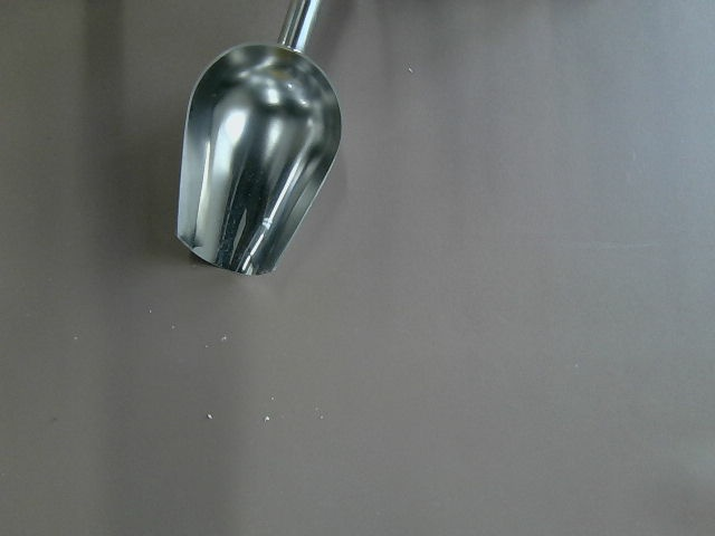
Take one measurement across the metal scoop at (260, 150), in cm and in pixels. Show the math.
Actual size ~ 14.7 cm
Endpoints: (249, 275), (271, 45)
Size in pixels = sqrt((271 - 249)**2 + (275 - 45)**2) = 231 px
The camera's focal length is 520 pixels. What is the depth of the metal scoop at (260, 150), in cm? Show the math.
Distance from the camera = focal length * actual size / size in pixels = 520 * 14.7 / 231 = 33.1 cm
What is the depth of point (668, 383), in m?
0.369
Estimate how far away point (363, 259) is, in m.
0.361
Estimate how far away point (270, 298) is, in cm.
35.9
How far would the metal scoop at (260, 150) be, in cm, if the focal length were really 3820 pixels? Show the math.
Distance from the camera = focal length * actual size / size in pixels = 3820 * 14.7 / 231 = 243.1 cm
